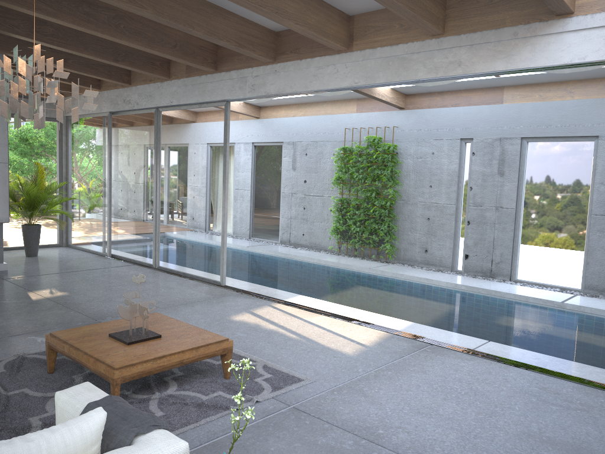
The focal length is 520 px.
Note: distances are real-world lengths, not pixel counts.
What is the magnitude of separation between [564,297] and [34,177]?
370 inches

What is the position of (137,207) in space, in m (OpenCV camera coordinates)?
(-2.97, -0.34, 9.41)

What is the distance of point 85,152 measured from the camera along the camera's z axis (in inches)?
412

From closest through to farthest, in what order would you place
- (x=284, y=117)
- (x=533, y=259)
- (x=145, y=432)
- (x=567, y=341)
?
(x=145, y=432)
(x=567, y=341)
(x=533, y=259)
(x=284, y=117)

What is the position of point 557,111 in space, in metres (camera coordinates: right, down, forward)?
(4.13, -1.87, 8.48)

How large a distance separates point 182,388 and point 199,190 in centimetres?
450

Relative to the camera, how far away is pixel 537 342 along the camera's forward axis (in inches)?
232

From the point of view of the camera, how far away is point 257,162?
43.8 ft

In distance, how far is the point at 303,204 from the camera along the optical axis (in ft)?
40.3

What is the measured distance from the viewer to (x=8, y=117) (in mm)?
3452

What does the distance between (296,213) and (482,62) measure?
7.81m

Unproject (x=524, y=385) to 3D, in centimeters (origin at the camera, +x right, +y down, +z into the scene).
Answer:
(189, 135, 446)

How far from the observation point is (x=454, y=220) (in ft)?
32.0

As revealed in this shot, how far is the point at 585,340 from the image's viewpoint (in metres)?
6.03

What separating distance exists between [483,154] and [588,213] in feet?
6.50

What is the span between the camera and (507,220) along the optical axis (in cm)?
910

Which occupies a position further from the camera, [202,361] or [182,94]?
[182,94]

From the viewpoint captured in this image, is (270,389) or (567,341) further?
(567,341)

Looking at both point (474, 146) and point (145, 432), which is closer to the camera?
point (145, 432)

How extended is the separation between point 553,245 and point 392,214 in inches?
119

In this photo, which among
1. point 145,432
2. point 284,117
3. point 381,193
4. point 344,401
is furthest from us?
point 284,117

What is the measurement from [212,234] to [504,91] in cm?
560

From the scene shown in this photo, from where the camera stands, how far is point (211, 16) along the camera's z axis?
5.92 meters
